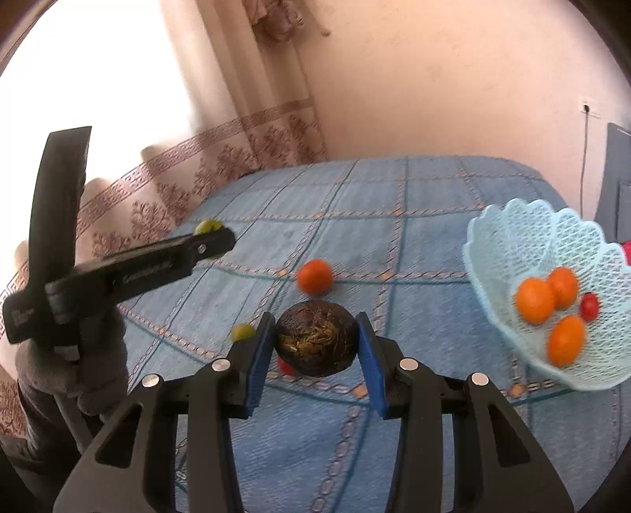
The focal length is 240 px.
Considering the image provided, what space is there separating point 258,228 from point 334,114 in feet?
3.204

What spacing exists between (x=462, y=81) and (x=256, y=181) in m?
1.011

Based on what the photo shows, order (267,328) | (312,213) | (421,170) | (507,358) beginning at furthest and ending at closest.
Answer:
(421,170) → (312,213) → (507,358) → (267,328)

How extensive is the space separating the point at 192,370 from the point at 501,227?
0.358 meters

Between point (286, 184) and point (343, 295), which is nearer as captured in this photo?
point (343, 295)

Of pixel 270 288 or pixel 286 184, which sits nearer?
pixel 270 288

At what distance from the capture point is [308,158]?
1.214m

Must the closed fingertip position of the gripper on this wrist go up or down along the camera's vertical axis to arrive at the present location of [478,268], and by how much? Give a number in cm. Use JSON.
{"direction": "up", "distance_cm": 2.9}

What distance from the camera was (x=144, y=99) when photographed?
426 millimetres

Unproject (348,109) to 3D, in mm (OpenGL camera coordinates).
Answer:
(176, 741, -1029)

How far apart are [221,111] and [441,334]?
2.590ft

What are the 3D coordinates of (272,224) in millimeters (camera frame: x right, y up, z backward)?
(-69, 59, -405)

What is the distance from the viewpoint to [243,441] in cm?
14.9

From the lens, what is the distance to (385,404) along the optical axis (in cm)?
6.4

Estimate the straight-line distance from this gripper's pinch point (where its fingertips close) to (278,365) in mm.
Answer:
101

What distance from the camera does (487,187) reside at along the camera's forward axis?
317mm

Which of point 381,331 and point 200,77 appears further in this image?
point 200,77

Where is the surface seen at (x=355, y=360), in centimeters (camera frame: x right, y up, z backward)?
(3.6, -8.4, -18.9)

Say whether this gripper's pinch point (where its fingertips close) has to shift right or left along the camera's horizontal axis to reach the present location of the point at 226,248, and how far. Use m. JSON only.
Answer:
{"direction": "left", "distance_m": 0.068}

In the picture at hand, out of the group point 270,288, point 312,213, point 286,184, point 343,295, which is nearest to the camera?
point 343,295

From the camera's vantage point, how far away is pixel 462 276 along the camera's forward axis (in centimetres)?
21.7

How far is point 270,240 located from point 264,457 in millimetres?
296

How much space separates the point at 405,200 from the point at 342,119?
3.094 feet

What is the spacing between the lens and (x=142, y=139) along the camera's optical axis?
46.8 cm

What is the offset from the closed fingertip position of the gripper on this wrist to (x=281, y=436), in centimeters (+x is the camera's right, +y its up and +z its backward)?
(-2.5, -10.0, -2.0)

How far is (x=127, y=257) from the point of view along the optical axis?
0.306 feet

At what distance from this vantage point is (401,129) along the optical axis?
39.24 inches
